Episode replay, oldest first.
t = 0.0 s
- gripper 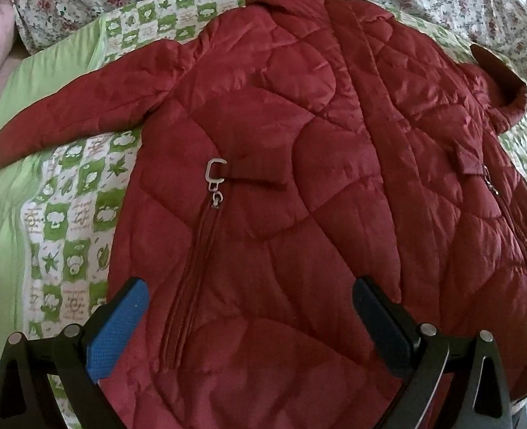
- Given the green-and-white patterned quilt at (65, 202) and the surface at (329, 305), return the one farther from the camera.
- The green-and-white patterned quilt at (65, 202) is the farther one.
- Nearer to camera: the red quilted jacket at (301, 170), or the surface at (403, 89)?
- The red quilted jacket at (301, 170).
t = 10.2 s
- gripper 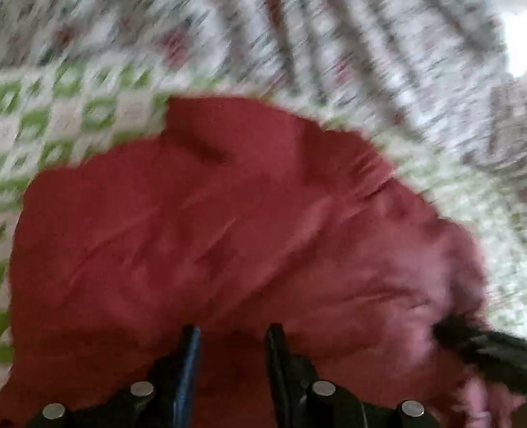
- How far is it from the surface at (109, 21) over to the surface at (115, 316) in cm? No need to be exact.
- Around 31 centimeters, point to point.
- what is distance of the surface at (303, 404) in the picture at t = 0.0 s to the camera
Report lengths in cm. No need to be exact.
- About 13 centimeters.
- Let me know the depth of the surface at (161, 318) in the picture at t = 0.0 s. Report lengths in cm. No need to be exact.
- 15 centimeters or so.
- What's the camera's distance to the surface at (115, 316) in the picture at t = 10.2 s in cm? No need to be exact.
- 14 centimeters or so.
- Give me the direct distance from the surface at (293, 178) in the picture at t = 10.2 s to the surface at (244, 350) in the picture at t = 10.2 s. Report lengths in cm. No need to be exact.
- The distance is about 15 centimeters.
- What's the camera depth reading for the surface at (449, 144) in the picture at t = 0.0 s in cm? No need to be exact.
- Its depth is about 21 centimeters.
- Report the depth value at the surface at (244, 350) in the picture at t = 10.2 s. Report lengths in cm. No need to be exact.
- Roughly 15 centimeters from the viewpoint.
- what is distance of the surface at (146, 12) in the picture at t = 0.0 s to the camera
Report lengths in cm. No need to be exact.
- Around 31 centimeters.
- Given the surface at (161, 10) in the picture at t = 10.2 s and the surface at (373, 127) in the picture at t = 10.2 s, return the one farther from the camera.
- The surface at (373, 127) in the picture at t = 10.2 s sits farther back.
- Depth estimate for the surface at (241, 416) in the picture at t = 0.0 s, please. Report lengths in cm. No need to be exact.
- Around 12 centimeters.
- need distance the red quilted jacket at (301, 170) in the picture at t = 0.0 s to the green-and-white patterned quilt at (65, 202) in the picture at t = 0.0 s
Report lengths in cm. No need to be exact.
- approx 26 centimeters
